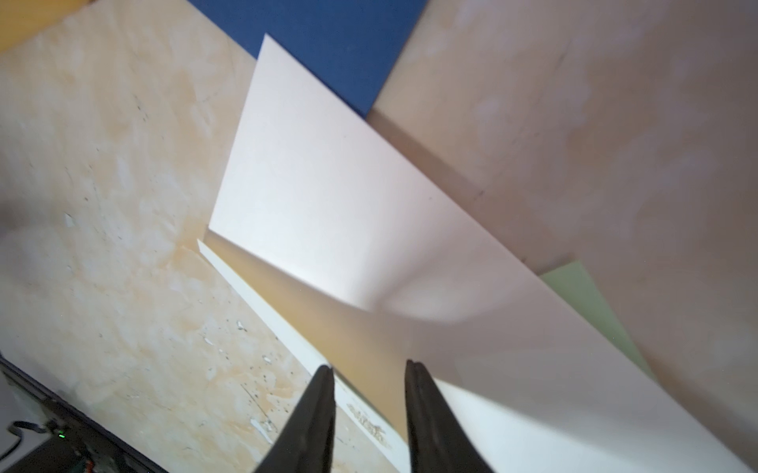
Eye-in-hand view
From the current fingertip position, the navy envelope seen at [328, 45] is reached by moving 1 inch left, 4 inches up and 2 inches forward.
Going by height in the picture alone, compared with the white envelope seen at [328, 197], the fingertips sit lower.
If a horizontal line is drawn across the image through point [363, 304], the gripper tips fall below it.
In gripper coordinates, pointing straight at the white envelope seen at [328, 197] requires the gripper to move up.
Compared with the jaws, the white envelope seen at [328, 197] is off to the left.
